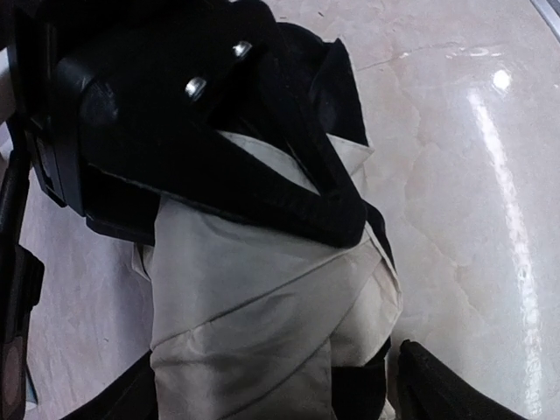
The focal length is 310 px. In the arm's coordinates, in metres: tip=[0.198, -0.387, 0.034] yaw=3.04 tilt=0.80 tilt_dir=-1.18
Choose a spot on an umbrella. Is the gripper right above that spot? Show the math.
Umbrella: at (254, 324)
Going straight down, the gripper lands at: (284, 363)
Gap right in the picture ≈ 0.002 m
Gap up in the picture ≈ 0.017 m
Picture right, in the arm's axes = (cos(yaw), sin(yaw)) = (cos(3.04), sin(3.04)) = (-0.995, 0.101)
Picture up, in the arm's axes = (-sin(yaw), cos(yaw)) = (-0.101, -0.995)
Move = gap right * picture right + gap up * picture up = 0.002 * (-0.995, 0.101) + 0.017 * (-0.101, -0.995) = (-0.004, -0.017) m
New position = tip + move = (0.198, -0.387) + (-0.004, -0.017) = (0.194, -0.404) m
Length of the move = sqrt((-0.004)^2 + (-0.017)^2) = 0.017 m
Lined up (within 0.02 m)? 0.017 < 0.02, so yes
